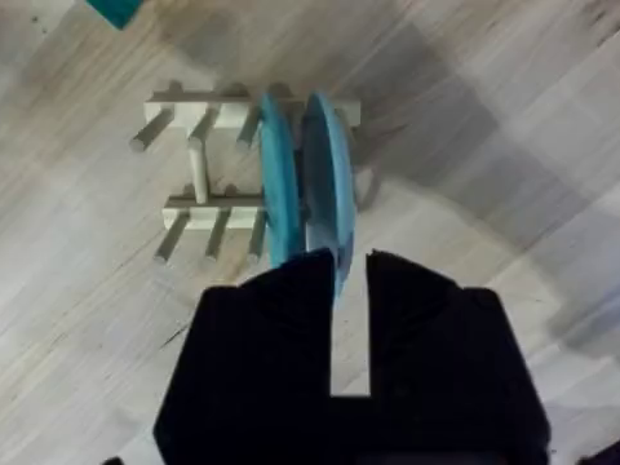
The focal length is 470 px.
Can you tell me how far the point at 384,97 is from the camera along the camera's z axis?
0.946ft

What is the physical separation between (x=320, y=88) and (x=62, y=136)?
0.531ft

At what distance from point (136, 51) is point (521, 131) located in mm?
241

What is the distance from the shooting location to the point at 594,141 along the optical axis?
30.0 cm

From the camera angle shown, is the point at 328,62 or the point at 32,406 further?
the point at 32,406

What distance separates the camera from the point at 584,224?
1.078 ft

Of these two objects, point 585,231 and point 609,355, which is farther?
point 609,355

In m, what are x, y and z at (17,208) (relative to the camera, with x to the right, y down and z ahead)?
(-0.191, -0.016, 0.325)

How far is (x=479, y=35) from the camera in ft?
0.888

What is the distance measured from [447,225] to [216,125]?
0.170 metres

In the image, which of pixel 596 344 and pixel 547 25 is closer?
pixel 547 25

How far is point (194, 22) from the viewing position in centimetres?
27.1

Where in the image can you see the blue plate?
[324, 175]

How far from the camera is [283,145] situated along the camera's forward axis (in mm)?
219

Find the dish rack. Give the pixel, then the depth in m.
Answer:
(204, 175), 0.302 m

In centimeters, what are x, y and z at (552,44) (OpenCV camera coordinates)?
(14.6, -11.3, 27.2)

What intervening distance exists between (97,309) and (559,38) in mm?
363

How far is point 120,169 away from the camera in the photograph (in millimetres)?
312

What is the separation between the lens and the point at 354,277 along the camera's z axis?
13.73 inches
